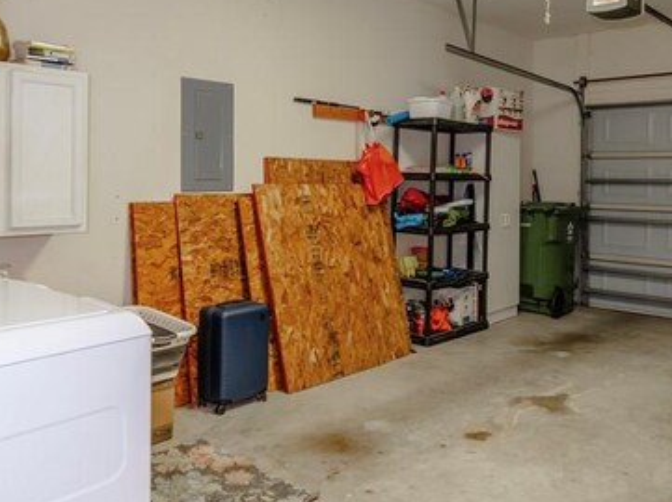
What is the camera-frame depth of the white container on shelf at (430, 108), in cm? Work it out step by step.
Opposite edges: (408, 107), (451, 107)
Real span across the view ≈ 35.4 cm
Apparent span = 451 - 408 = 43 px
Focal length ≈ 660 px
Depth = focal length * real span / apparent span = 660 * 35.4 / 43 = 543.3 cm
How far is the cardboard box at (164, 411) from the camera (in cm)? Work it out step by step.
Opposite edges: (163, 380), (163, 442)
Real span across the view ≈ 31.8 cm
Apparent span = 442 - 380 = 62 px
Depth = focal length * real span / apparent span = 660 * 31.8 / 62 = 338.5 cm
